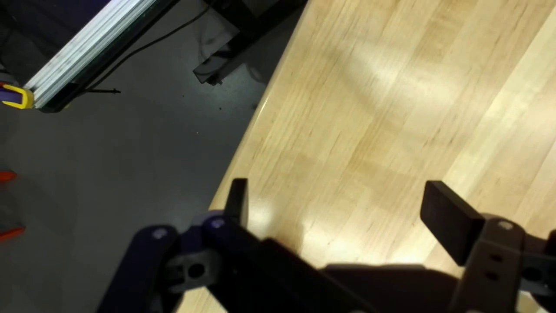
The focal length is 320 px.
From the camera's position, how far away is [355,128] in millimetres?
292

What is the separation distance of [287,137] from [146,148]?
124.6 centimetres

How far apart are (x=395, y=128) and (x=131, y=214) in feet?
4.726

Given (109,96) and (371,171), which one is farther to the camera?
(109,96)

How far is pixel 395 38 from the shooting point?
0.907ft

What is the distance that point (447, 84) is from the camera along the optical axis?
274 mm

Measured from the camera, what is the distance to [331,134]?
0.296 metres

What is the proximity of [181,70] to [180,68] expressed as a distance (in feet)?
0.034

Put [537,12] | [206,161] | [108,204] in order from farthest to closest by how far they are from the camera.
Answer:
[108,204]
[206,161]
[537,12]

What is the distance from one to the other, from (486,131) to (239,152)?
223 mm

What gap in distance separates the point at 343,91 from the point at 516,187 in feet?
0.566

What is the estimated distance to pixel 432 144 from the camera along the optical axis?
0.284 metres

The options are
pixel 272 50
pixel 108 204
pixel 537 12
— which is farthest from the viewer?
pixel 108 204

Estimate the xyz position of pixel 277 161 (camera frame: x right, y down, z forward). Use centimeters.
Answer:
(-0.1, 0.5, 30.8)

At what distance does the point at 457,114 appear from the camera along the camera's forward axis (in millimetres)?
277

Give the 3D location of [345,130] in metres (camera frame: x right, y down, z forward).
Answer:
(0.061, -0.024, 0.294)

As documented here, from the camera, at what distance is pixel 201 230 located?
0.111 m

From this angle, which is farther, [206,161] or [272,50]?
[206,161]

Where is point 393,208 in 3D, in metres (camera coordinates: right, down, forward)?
(0.107, 0.048, 0.298)

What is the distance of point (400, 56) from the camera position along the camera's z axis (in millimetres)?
278

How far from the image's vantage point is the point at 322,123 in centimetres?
29.6

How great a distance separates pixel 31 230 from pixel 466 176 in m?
1.893
